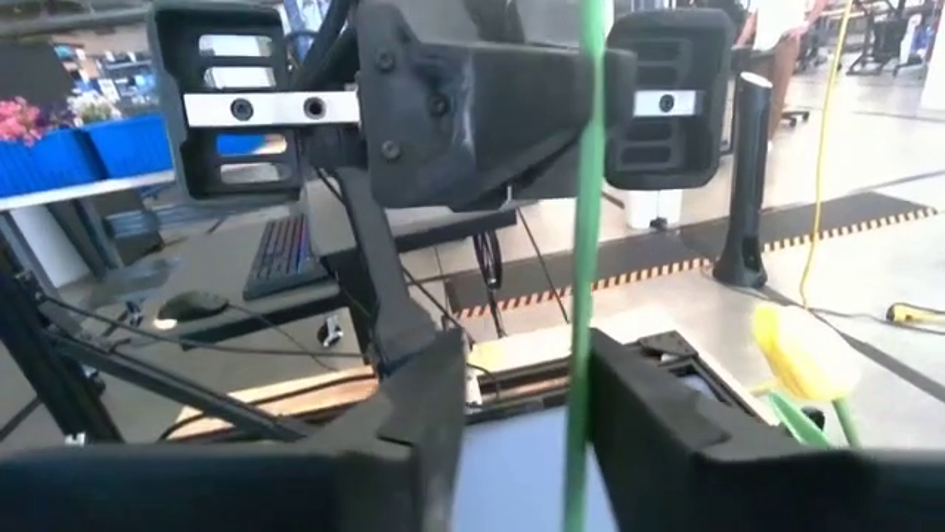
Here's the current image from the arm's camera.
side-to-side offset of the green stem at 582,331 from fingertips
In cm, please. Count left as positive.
-1.0
